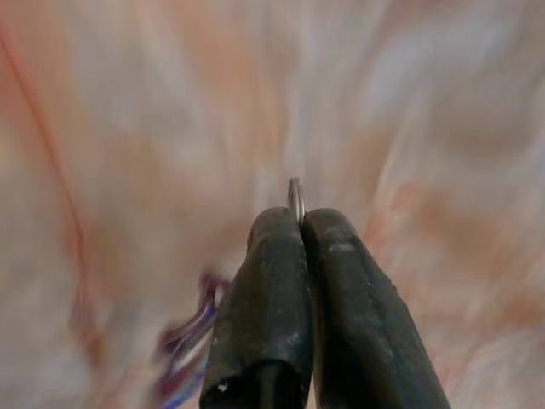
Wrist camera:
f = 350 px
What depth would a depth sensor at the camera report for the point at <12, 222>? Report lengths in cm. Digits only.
16.3
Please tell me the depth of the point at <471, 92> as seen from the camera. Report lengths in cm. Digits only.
15.5
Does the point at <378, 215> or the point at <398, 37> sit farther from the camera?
point at <378, 215>
